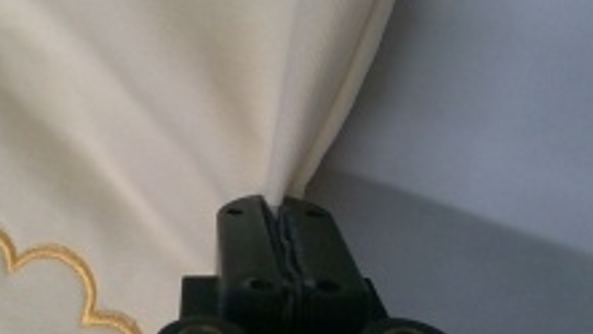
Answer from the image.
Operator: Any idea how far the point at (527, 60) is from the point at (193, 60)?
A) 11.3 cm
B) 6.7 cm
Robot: B) 6.7 cm
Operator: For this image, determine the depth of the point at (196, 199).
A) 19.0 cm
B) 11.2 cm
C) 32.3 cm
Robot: B) 11.2 cm
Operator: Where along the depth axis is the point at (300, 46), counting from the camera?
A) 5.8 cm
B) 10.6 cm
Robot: B) 10.6 cm
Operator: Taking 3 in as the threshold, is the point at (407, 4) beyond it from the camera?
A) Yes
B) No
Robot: A) Yes
